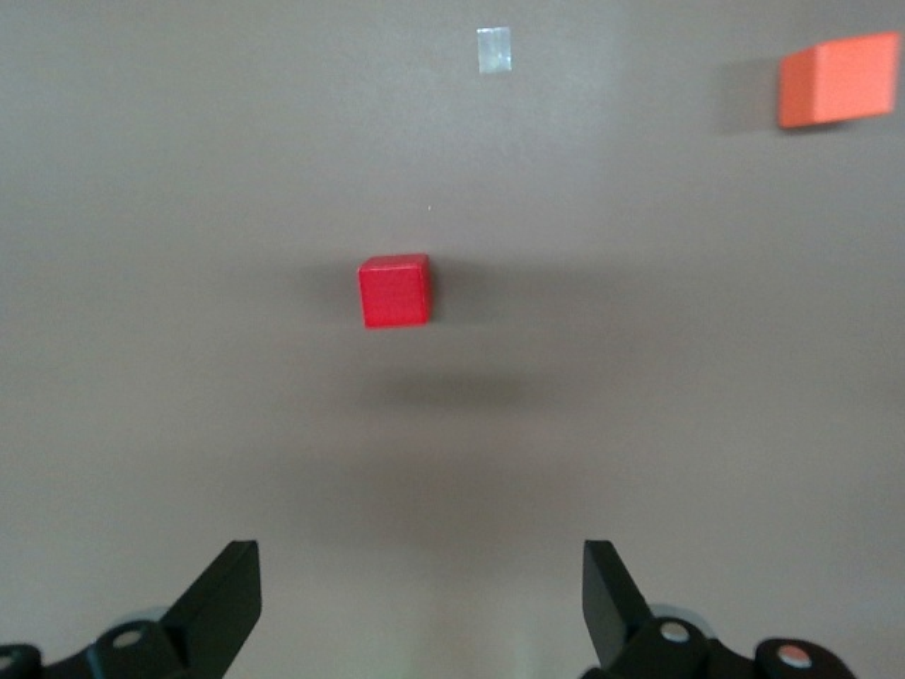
Prompt: If we only count the gripper's forward direction, how far is the red block seen at (393,282) from the fingertips? (in mm)
Response: 255 mm

Prompt: left/right distance from the fingertips to the red block seen at (393,282)
(in mm)
Response: left: 37 mm

